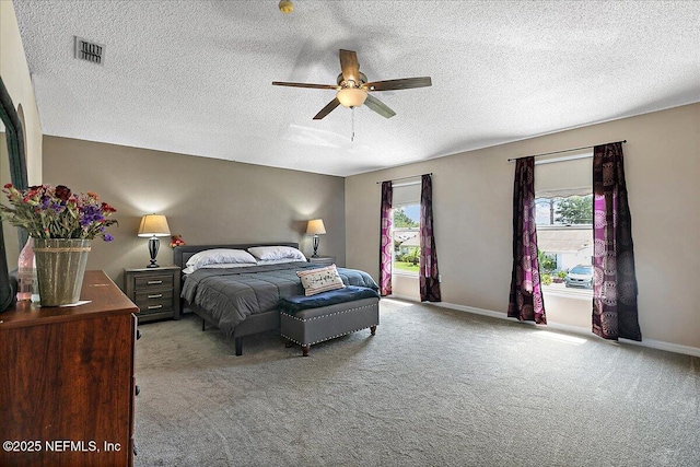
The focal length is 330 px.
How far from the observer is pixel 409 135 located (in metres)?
4.56

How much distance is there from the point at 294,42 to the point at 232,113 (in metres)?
1.51

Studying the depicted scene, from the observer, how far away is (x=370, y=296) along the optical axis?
12.5ft

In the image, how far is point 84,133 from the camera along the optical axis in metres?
4.22

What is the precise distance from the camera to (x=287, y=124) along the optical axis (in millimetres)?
4281

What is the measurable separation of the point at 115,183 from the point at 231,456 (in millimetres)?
4303

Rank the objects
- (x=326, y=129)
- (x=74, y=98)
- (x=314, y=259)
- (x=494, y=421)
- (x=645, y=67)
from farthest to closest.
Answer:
(x=314, y=259), (x=326, y=129), (x=74, y=98), (x=645, y=67), (x=494, y=421)

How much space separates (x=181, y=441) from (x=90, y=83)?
3.27m

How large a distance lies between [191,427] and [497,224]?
14.1ft

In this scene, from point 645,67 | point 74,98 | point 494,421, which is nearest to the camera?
point 494,421

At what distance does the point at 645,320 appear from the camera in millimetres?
3504

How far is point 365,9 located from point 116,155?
13.6ft

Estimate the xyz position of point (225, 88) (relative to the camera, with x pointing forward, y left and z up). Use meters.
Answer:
(3.32, 1.26, 1.47)

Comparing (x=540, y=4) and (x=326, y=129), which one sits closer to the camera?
(x=540, y=4)

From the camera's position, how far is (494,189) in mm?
4730

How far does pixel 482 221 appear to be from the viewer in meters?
4.86

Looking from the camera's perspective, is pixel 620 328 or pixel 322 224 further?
pixel 322 224

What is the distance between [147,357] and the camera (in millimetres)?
3248

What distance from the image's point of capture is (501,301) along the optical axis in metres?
4.66

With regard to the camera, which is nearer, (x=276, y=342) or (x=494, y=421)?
(x=494, y=421)

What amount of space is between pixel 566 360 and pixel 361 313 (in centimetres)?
205

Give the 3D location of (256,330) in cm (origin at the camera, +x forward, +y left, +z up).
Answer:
(338, 96, -100)

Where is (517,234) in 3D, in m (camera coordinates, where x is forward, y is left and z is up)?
(4.39, -2.25, -0.01)
